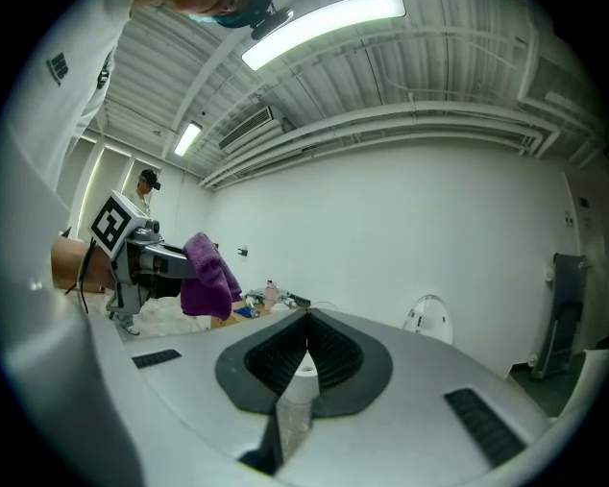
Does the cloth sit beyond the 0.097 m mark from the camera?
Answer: Yep.
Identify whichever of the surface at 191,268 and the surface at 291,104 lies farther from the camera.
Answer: The surface at 291,104.
